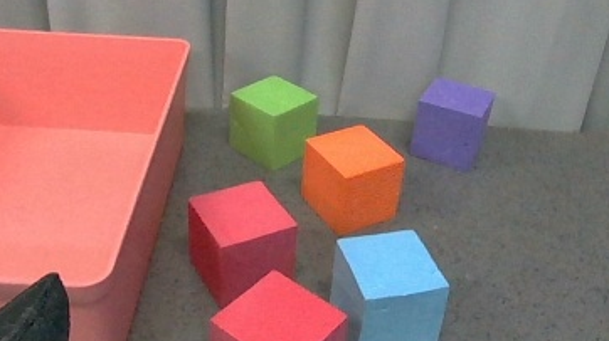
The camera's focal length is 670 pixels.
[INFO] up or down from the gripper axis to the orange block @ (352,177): down
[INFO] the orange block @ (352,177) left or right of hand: right
